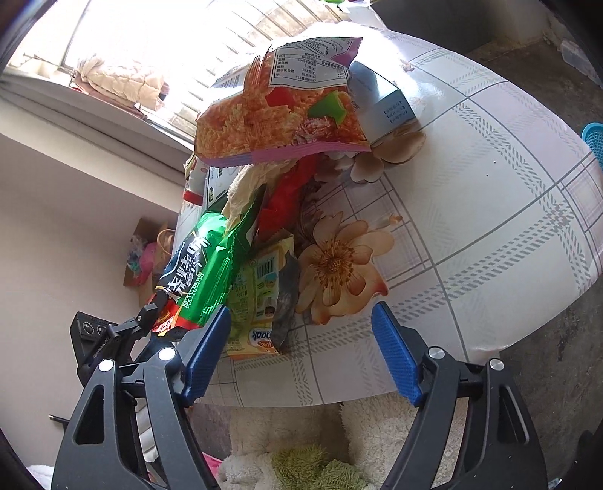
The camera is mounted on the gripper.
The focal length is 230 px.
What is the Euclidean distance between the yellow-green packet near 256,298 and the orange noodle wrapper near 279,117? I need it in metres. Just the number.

0.133

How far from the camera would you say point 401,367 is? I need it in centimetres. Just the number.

7.4

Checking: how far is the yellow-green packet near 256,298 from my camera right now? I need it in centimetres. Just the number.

18.1

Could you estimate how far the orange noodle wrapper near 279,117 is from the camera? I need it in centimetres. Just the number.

12.4

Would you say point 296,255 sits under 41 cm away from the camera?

yes

